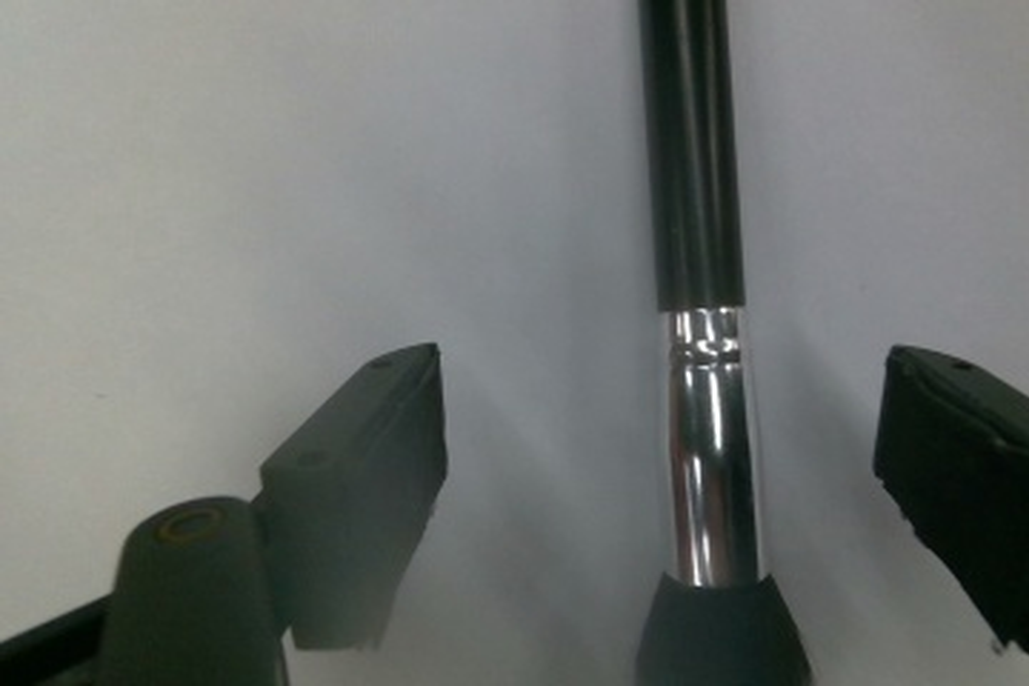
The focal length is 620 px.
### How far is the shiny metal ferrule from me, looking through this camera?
11.2 centimetres

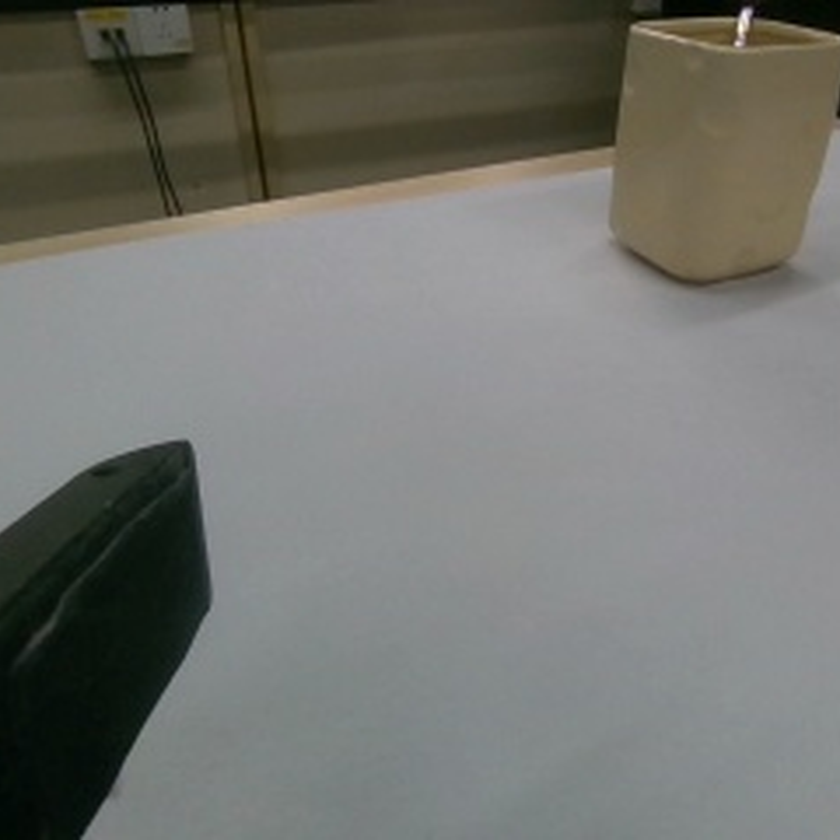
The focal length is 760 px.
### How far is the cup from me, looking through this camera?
32.2 centimetres

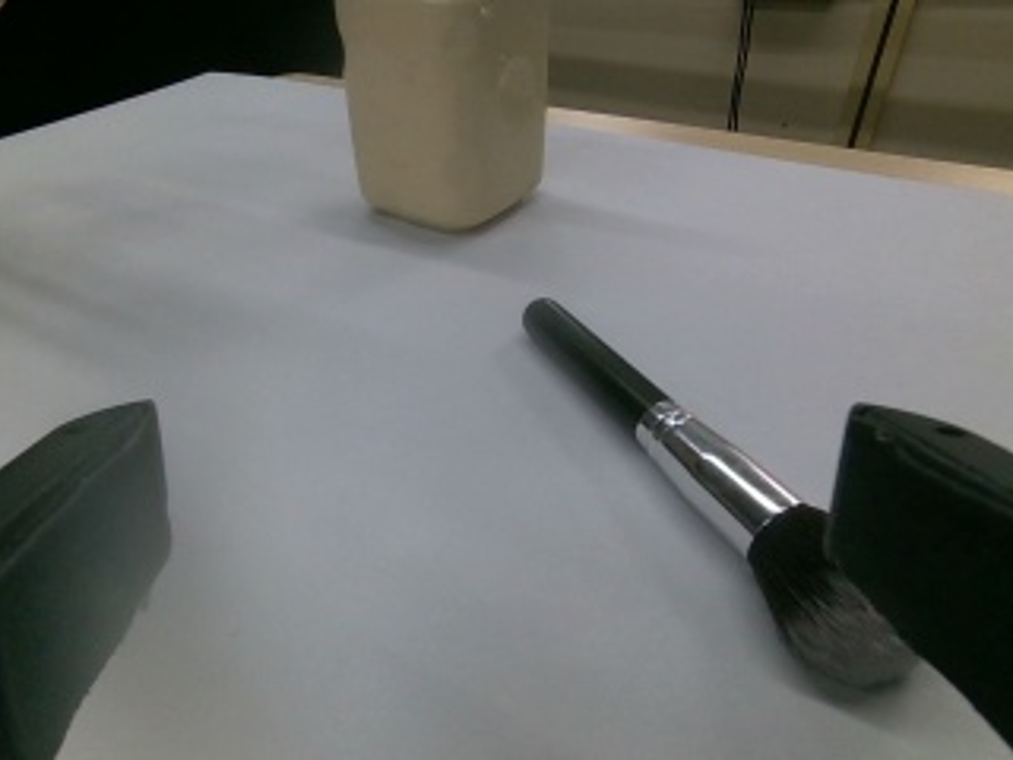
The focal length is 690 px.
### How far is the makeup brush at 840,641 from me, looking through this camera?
14.7 centimetres

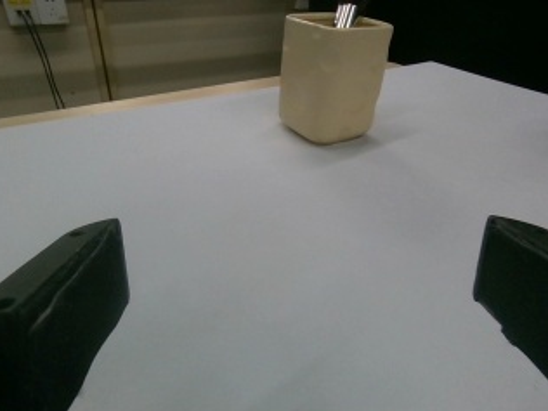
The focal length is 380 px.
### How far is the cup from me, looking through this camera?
32.1 centimetres

